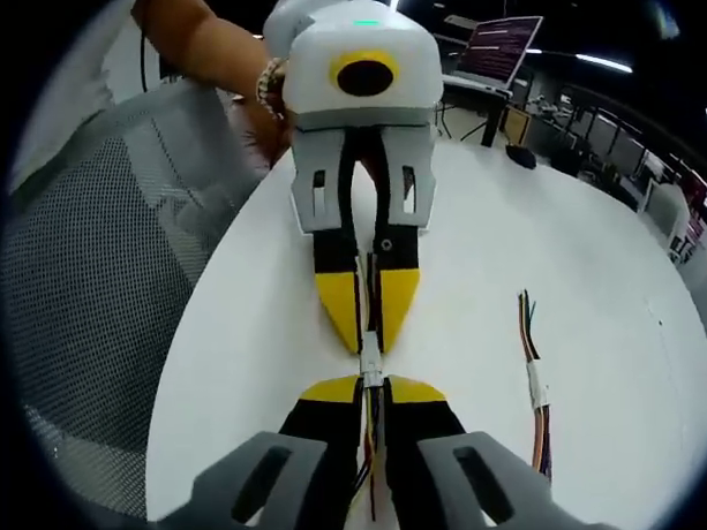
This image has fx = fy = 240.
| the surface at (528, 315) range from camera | 6.2 inches |
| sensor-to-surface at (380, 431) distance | 4.2 inches |
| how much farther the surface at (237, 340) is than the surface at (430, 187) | 0.9 inches |
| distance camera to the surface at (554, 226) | 10.2 inches |
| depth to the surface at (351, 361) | 5.5 inches |
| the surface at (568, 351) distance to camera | 5.2 inches |
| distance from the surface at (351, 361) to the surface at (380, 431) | 1.9 inches |
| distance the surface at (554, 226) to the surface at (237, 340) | 15.6 inches |
